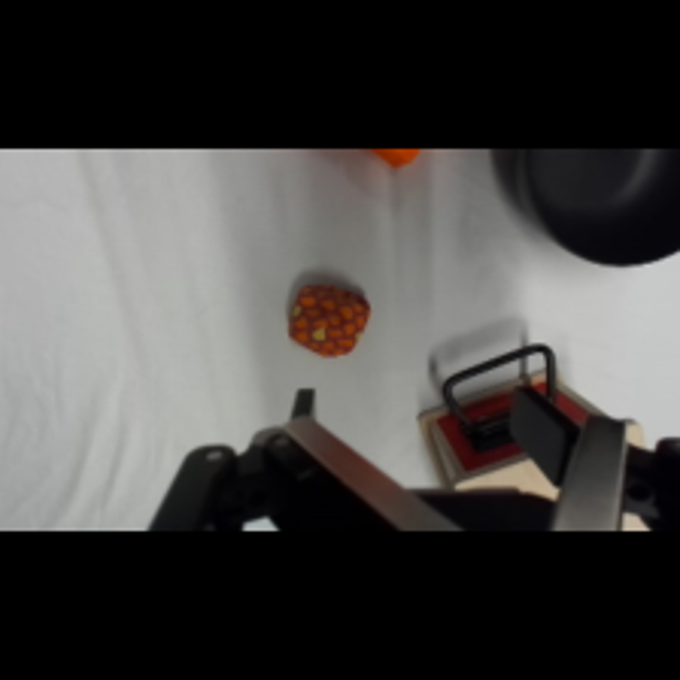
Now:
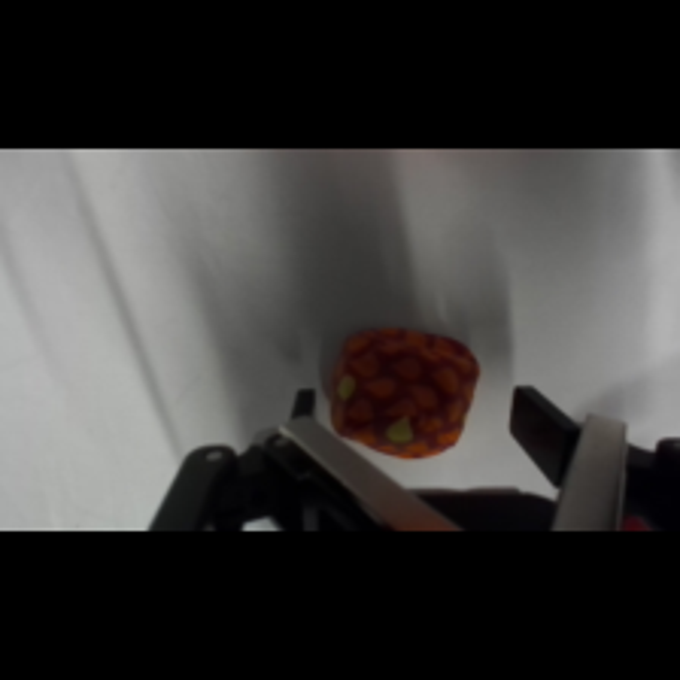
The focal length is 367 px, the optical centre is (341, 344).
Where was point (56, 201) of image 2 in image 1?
[149, 191]
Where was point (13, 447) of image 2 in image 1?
[104, 327]
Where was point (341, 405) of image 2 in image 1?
[293, 319]
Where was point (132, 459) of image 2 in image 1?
[172, 343]
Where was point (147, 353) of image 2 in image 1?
[188, 282]
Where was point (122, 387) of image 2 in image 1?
[172, 299]
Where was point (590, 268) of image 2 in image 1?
[441, 265]
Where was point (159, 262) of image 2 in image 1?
[202, 231]
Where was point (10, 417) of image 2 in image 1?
[105, 309]
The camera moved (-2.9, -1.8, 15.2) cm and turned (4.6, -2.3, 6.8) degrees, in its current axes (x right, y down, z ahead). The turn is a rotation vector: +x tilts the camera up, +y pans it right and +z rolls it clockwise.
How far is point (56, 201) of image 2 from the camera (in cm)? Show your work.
Match in image 1: (149, 191)
Lens distortion: small
Corrected for the turn = (149, 191) rotated by (-4.6, 2.3, -6.8) degrees = (158, 249)
Parallax in x = 158 - 56 = 102 px
Pixels from centre = 158 - 341 = -183 px
Depth = (focal length * move right - pixels from centre * move ahead) / parallax = (367 * (-2.9) - (-183) * 15.2) / 102 = (-1064.3 - (-2781.6)) / 102 = 1717.3 / 102 = 16.8 cm
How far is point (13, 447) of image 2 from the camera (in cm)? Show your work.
Match in image 1: (104, 327)
Lens distortion: small
Corrected for the turn = (104, 327) rotated by (-4.6, 2.3, -6.8) degrees = (125, 383)
Parallax in x = 125 - 13 = 112 px
Pixels from centre = 125 - 341 = -216 px
Depth = (focal length * move right - pixels from centre * move ahead) / parallax = (367 * (-2.9) - (-216) * 15.2) / 112 = (-1064.3 - (-3283.2)) / 112 = 2218.9 / 112 = 19.8 cm
